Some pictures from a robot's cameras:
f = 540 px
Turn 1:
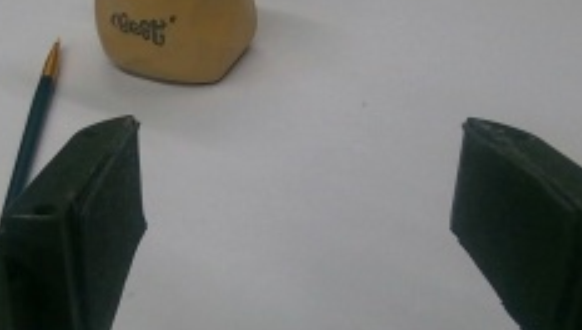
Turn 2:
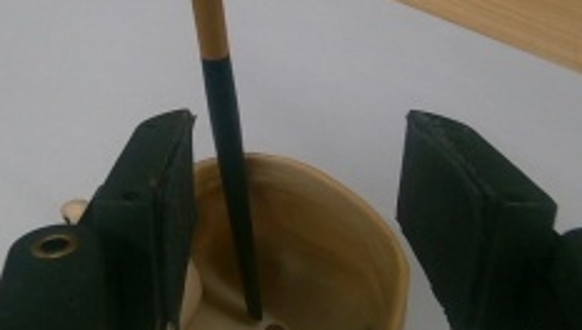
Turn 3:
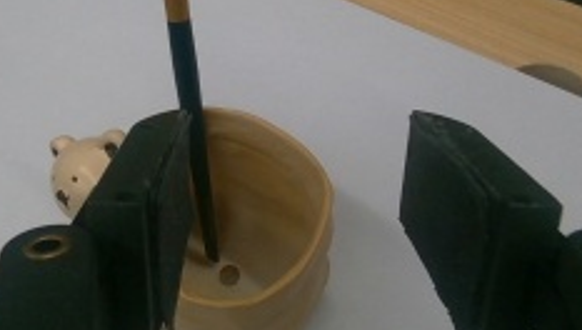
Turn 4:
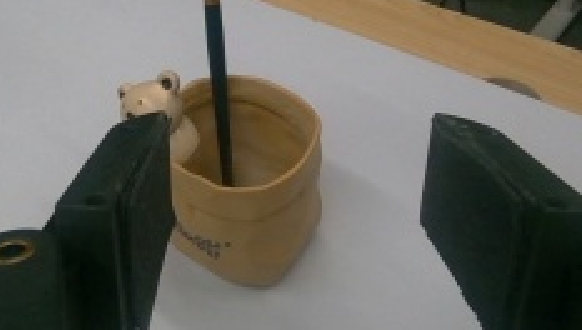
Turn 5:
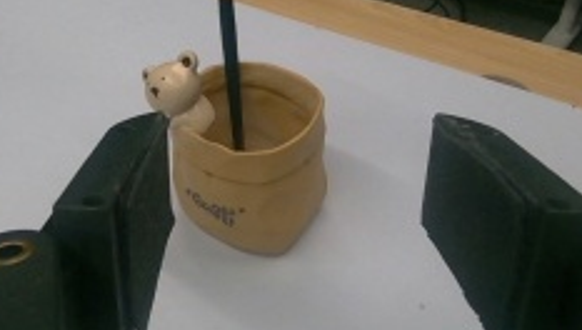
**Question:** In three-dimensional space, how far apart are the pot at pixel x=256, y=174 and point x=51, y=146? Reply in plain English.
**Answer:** Straight line: 192 millimetres.

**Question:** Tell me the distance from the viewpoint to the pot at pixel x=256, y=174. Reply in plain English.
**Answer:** 247 millimetres from the camera.

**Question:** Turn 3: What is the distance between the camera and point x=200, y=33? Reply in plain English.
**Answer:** Depth: 327 millimetres.

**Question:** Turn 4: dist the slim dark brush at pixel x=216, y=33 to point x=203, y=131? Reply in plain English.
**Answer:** 56 millimetres or so.

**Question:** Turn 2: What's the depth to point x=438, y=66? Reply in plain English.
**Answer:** About 278 millimetres from the camera.

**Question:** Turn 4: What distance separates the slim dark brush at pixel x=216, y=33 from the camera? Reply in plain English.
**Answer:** I'd say 242 millimetres.

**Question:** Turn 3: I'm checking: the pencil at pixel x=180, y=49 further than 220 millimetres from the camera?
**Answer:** Nope

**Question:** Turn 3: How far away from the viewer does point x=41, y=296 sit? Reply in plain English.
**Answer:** Close to 60 millimetres.

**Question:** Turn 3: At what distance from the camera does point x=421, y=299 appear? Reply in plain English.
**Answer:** It's about 235 millimetres away.

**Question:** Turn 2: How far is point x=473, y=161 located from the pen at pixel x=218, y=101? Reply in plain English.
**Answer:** Roughly 73 millimetres in a straight line.

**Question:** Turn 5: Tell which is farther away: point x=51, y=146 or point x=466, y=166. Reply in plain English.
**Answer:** It would be point x=51, y=146.

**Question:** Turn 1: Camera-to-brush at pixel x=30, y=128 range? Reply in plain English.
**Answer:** About 243 millimetres from the camera.

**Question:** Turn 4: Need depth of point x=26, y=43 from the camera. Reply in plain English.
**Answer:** 414 millimetres or so.

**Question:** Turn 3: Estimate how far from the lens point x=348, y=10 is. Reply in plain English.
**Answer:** Roughly 335 millimetres from the viewpoint.

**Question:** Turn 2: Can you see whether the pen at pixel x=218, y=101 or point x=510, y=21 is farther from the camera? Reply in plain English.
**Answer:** My answer is point x=510, y=21.

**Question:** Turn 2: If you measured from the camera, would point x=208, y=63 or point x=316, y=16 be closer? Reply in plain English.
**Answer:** Point x=208, y=63, by the look of it.

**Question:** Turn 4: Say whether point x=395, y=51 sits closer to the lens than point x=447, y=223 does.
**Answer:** Nope

